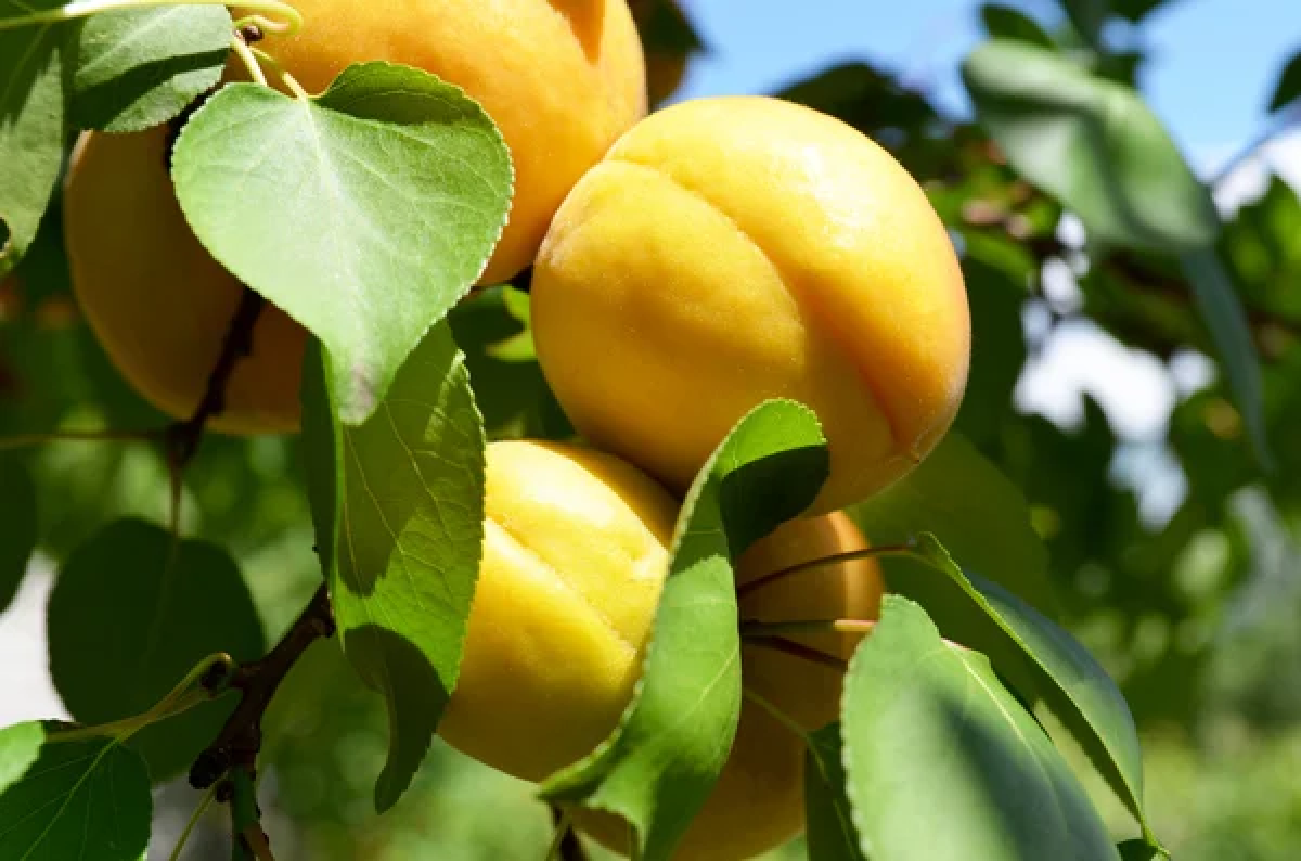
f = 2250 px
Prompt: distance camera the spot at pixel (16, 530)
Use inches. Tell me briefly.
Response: It's 13.0 inches away.

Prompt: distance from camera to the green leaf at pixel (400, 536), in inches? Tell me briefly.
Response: It's 9.3 inches away.

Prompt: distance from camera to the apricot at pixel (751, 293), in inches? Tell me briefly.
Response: The apricot at pixel (751, 293) sits about 9.7 inches away.

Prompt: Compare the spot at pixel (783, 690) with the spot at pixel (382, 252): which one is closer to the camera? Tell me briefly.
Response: The spot at pixel (382, 252), by the look of it.

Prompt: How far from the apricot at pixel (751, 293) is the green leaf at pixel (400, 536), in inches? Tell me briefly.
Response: Estimated: 1.8 inches.

